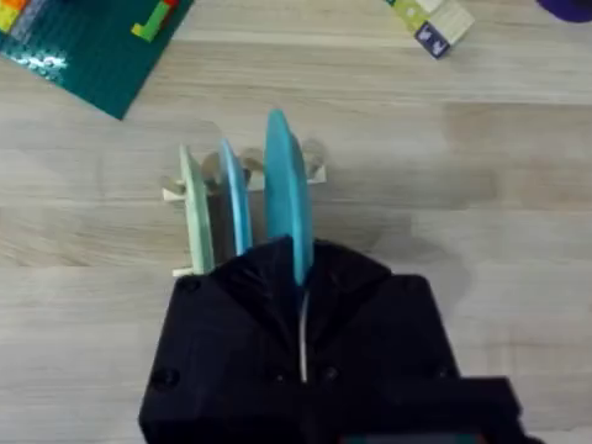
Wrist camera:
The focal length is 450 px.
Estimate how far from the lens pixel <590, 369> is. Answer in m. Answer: Around 0.380 m.
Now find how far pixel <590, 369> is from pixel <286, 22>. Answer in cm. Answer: Around 38.6 cm, point to point.
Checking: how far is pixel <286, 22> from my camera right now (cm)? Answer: The depth is 37.3 cm.
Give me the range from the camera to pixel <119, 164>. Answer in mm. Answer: Looks like 356 mm.
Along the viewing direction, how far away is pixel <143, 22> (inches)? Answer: 14.2 in, roughly.
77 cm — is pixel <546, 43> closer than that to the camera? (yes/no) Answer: yes
